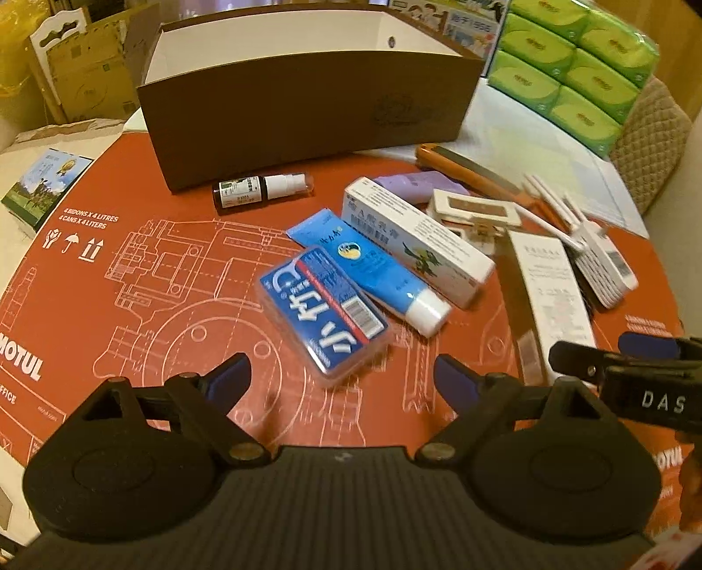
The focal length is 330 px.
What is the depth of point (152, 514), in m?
0.038
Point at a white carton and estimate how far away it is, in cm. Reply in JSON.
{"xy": [425, 246], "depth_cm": 22.8}
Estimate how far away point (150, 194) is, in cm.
28.1
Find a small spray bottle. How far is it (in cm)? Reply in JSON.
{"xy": [230, 194], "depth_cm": 26.0}
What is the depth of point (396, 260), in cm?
24.8
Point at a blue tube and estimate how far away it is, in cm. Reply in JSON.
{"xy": [393, 286], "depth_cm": 22.3}
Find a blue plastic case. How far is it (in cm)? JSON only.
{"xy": [332, 319], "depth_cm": 19.5}
